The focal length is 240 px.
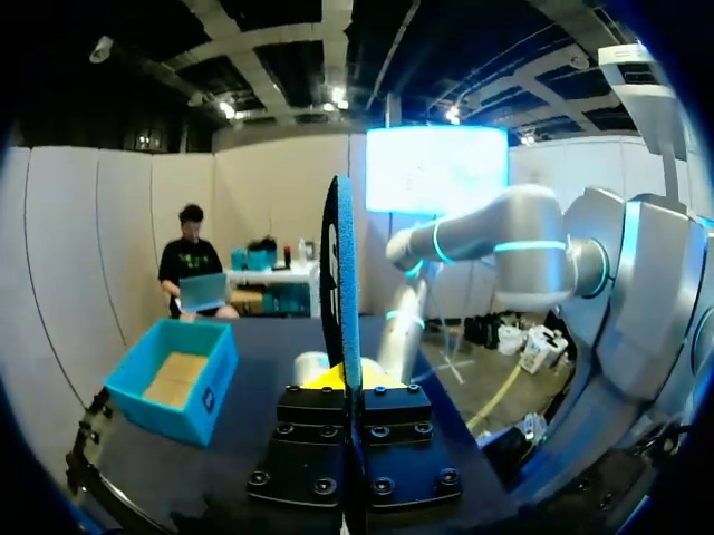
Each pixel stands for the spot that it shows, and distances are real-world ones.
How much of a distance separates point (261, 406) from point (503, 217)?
68.8 centimetres

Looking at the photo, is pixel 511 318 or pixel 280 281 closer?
pixel 280 281

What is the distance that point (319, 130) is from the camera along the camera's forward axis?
14.936 feet

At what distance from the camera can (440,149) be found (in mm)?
1356

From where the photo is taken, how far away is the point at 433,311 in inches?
95.17

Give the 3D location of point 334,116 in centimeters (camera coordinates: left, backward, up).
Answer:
(46.7, -439.5, 347.7)

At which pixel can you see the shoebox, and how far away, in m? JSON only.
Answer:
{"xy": [173, 380], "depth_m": 0.528}

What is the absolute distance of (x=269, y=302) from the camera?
183.8 cm

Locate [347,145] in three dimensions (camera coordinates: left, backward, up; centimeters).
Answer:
(7.3, -200.4, 120.9)

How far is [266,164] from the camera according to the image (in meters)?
2.137

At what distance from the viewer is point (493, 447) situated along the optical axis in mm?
697

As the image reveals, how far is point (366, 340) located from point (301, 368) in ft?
1.435

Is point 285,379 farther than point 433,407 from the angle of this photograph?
Yes

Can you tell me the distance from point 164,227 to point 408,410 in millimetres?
2695

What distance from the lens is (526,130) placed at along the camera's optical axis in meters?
3.298

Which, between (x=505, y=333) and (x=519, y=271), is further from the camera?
(x=505, y=333)

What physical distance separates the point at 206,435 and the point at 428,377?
0.659 m

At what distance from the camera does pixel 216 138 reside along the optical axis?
4545 millimetres
